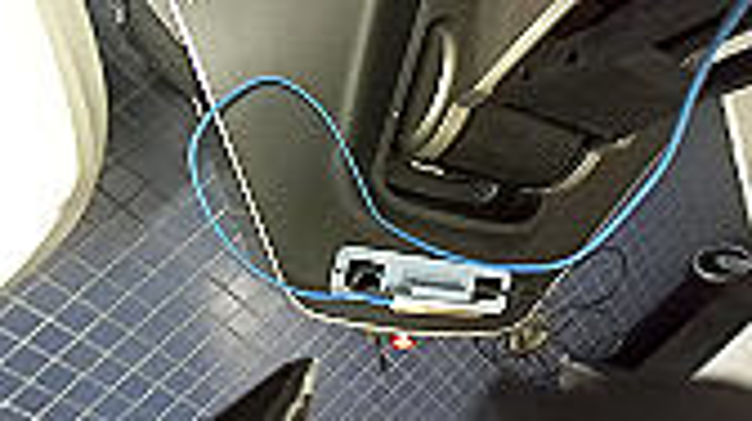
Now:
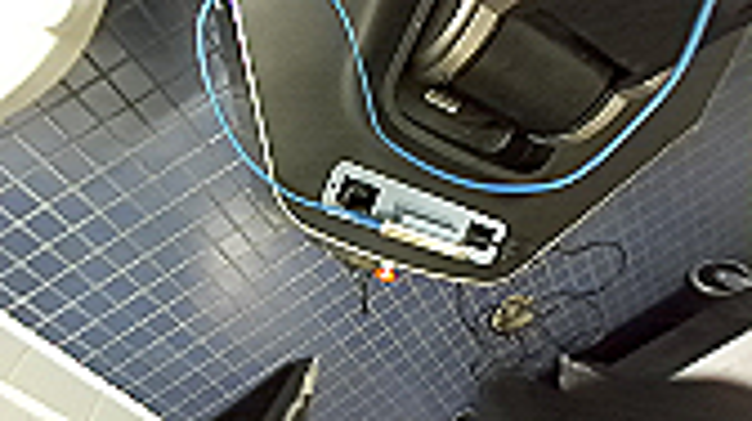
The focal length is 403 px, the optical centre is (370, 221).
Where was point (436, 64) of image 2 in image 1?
[420, 150]
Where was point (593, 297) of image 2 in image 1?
[601, 305]
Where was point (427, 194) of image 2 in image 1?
[431, 260]
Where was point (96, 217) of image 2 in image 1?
[101, 320]
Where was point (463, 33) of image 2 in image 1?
[440, 124]
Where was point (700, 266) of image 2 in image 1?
[700, 253]
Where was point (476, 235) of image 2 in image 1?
[484, 287]
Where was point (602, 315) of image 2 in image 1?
[615, 320]
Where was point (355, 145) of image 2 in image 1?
[353, 227]
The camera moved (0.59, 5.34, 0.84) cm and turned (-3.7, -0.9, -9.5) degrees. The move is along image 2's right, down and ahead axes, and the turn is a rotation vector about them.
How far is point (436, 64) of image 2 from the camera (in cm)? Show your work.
Match in image 1: (420, 150)
Lens distortion: small
Corrected for the turn = (420, 150) rotated by (3.7, 0.9, 9.5) degrees = (440, 133)
Disparity in y = 133 - 64 = 69 px
Pixels from centre = 133 - 221 = -88 px
Depth = (focal length * move down - pixels from centre * move ahead) / disparity = (403 * 5.34 - (-88) * 0.84) / 69 = (2152.02 - (-73.92)) / 69 = 2225.94 / 69 = 32.3 cm
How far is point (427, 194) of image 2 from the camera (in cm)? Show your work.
Match in image 1: (431, 260)
Lens distortion: small
Corrected for the turn = (431, 260) rotated by (3.7, 0.9, 9.5) degrees = (432, 244)
Disparity in y = 244 - 194 = 50 px
Pixels from centre = 244 - 221 = 23 px
Depth = (focal length * move down - pixels from centre * move ahead) / disparity = (403 * 5.34 - 23 * 0.84) / 50 = (2152.02 - 19.32) / 50 = 2132.7 / 50 = 42.7 cm
